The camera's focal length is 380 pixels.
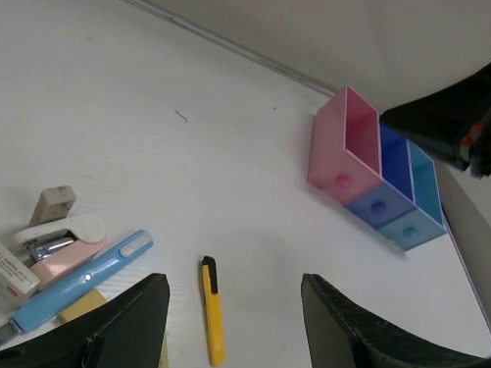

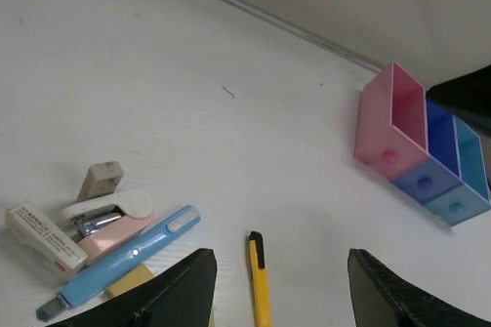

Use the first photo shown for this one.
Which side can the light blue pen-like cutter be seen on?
Left
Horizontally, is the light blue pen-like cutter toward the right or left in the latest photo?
Left
